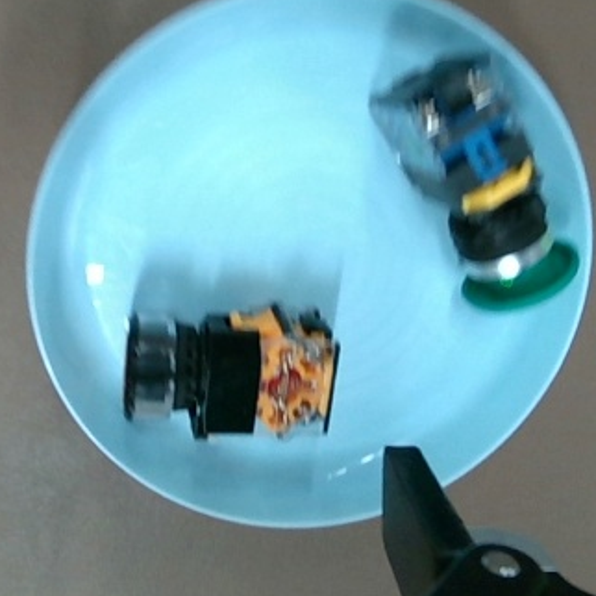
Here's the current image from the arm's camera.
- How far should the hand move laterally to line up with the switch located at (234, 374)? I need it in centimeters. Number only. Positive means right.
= +1.4
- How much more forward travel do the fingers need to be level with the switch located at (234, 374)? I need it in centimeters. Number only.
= 5.2
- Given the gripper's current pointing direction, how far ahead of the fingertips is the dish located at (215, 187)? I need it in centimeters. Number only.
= 7.5
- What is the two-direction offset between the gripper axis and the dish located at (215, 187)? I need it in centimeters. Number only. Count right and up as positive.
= +0.9, +5.8
